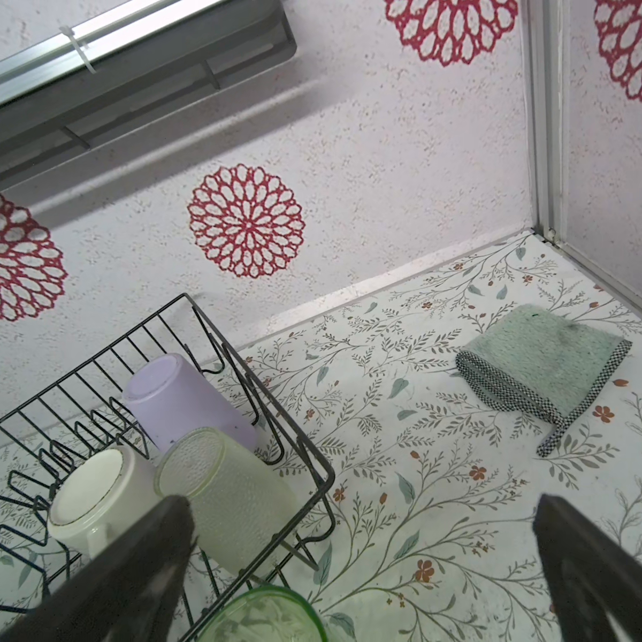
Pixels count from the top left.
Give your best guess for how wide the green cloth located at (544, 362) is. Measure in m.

0.130 metres

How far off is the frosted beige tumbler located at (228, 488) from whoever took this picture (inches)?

10.5 inches

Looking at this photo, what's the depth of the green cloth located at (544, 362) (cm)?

37.6 centimetres

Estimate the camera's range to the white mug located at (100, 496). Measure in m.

0.319 metres

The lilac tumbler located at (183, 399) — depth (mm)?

338 millimetres

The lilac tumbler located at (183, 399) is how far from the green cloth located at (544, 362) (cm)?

36.2 centimetres

